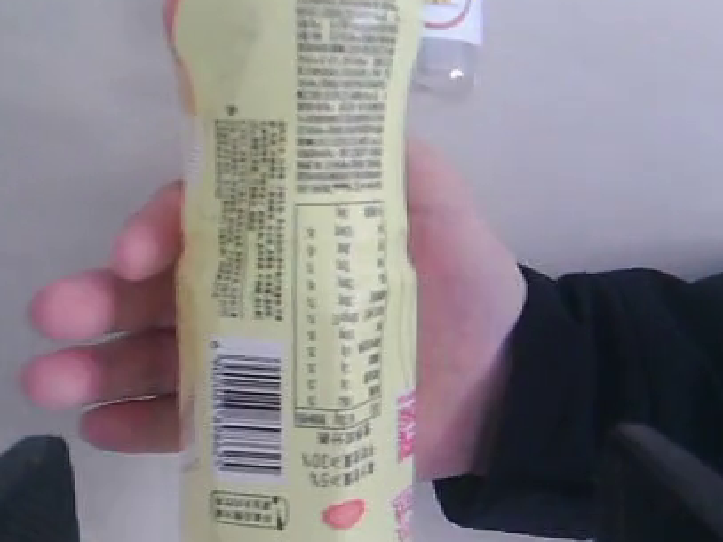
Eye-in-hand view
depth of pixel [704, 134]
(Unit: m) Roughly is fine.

0.37 m

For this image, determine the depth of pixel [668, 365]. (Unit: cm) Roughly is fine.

26 cm

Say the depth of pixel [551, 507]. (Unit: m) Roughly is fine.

0.25 m

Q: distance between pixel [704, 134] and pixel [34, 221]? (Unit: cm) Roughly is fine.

27 cm

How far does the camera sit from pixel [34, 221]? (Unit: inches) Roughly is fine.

12 in

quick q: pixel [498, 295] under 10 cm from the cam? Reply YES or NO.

NO

